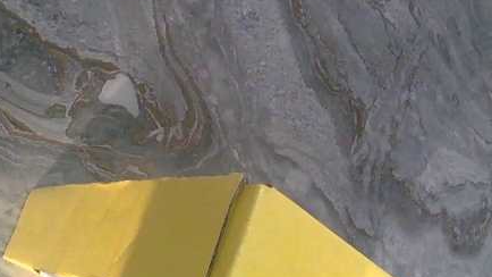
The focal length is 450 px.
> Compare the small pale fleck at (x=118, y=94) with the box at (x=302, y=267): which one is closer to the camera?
the box
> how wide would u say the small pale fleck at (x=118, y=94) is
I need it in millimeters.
roughly 16 millimeters
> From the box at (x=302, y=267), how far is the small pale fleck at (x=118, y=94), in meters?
roughly 0.147 meters
